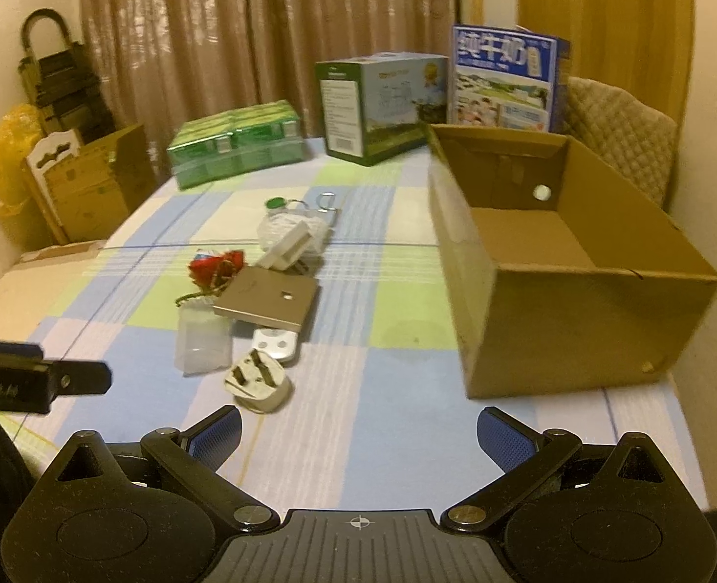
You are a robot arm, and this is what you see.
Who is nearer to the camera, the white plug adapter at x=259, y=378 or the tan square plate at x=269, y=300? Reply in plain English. Going with the white plug adapter.
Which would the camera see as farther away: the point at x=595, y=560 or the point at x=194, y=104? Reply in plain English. The point at x=194, y=104 is farther.
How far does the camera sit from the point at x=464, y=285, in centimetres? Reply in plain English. About 28.6 centimetres from the camera.
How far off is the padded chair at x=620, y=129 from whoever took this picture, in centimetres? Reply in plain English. 62.0 centimetres from the camera.
